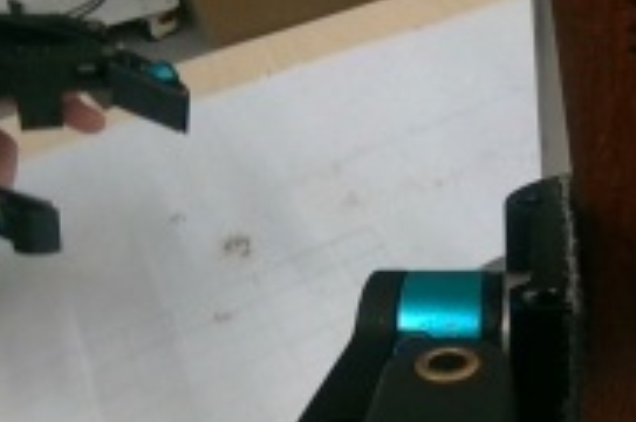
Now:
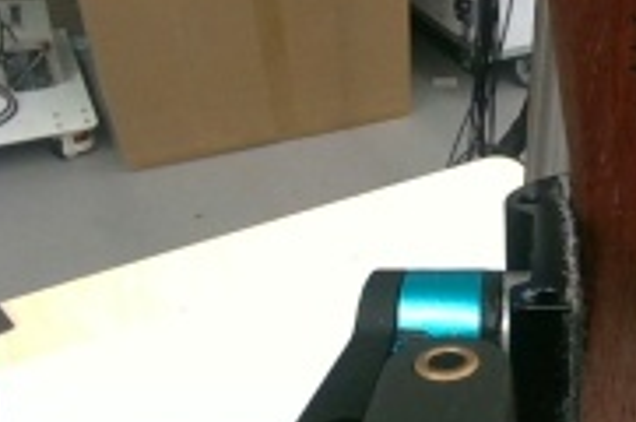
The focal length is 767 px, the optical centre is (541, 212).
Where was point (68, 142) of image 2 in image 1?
[155, 23]
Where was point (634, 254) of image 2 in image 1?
moved
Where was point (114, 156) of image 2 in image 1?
[197, 34]
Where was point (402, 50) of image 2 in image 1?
out of view
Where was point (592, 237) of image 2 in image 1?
on the gripper
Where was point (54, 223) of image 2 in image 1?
hidden
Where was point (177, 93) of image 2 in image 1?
out of view
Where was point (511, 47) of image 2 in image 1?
out of view
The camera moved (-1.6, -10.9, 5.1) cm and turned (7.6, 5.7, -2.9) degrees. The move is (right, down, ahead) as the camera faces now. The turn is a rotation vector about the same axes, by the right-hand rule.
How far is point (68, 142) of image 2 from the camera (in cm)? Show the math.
In image 1: (155, 23)
Lens distortion: small
With the camera's turn undone = (155, 23) rotated by (-7.6, -5.7, 2.9) degrees = (74, 99)
Disparity in y = 99 − 142 = -43 px
Pixels from centre = 99 − 212 = -113 px
Depth = (focal length × move down − pixels from centre × move ahead) / disparity = (767 × (-10.9) − (-113) × 5.1) / (-43) = (-8360.3 − (-576.3)) / (-43) = -7784 / (-43) = 181.0 cm
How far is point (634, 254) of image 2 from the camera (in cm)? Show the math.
In image 1: it moved, so can't triangulate
Depth by eye ≈ 9.3 cm
